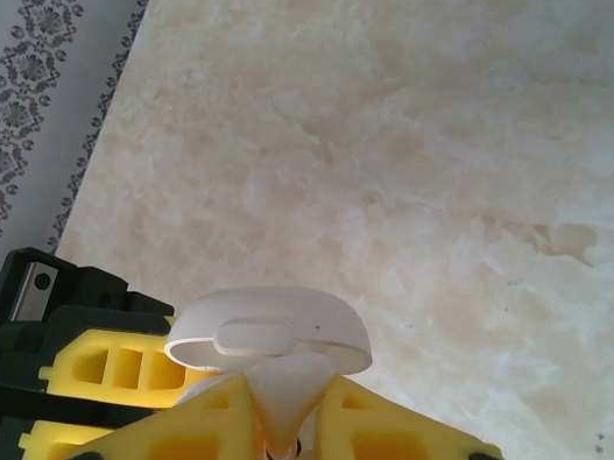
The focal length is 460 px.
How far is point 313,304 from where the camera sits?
0.328 ft

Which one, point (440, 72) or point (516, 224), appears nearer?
point (516, 224)

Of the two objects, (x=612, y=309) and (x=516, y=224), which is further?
(x=516, y=224)

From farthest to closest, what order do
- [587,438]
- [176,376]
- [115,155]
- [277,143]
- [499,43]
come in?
[115,155] > [277,143] > [499,43] > [587,438] > [176,376]

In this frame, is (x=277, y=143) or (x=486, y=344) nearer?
(x=486, y=344)

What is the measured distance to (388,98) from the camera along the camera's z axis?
0.406 metres

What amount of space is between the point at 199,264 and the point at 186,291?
3.1 cm

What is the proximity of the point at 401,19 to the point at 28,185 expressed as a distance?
494 millimetres

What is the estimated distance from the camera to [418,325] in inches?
14.44

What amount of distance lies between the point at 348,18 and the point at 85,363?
402 mm

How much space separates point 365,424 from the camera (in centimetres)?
7.2

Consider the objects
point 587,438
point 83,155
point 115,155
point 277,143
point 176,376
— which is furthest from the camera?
point 83,155

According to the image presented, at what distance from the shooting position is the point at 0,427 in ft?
0.415

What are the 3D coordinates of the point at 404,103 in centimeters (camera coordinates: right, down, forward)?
(8.4, -10.9, 39.9)

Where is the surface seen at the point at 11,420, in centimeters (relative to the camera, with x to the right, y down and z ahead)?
(-8.5, 5.5, 12.6)

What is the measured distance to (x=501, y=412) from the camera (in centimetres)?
33.3

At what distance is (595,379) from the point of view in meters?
0.313

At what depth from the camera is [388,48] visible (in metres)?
0.413

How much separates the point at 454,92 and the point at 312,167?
0.448 feet

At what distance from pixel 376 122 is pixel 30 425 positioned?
1.147 feet

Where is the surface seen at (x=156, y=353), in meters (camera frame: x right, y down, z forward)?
(-0.042, 0.035, 0.126)

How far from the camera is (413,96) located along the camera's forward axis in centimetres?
39.7

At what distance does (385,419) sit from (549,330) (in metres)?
0.303
